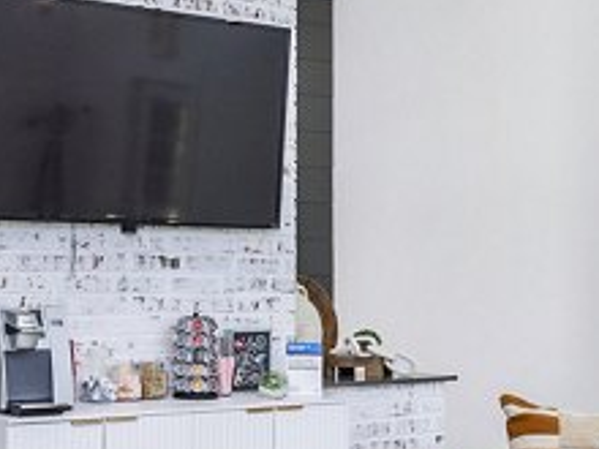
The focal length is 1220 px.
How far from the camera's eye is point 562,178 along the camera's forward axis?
6354 millimetres

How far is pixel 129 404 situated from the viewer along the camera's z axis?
4301mm

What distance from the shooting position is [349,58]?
7578mm

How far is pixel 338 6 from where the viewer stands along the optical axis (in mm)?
7638

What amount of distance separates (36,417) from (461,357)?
3.41m

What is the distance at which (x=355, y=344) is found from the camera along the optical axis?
5.66 meters

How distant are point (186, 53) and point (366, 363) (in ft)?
5.27

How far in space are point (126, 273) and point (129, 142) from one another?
50 centimetres

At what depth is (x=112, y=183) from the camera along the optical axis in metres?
4.41

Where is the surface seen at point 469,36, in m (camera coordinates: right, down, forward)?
(0.89, -1.00, 6.85)

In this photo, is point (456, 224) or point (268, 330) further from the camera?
point (456, 224)

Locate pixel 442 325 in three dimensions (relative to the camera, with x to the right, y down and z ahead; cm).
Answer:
(77, 56, 689)

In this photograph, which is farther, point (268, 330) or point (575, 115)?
point (575, 115)

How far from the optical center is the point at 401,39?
7.24 meters

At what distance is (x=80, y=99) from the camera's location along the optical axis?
169 inches

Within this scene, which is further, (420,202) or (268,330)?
(420,202)

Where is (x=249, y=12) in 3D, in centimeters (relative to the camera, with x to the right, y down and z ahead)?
(-21, -85, 497)

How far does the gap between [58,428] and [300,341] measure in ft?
4.52

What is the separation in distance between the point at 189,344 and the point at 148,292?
0.25 meters

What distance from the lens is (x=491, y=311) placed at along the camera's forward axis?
261 inches

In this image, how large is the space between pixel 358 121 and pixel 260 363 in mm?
2917
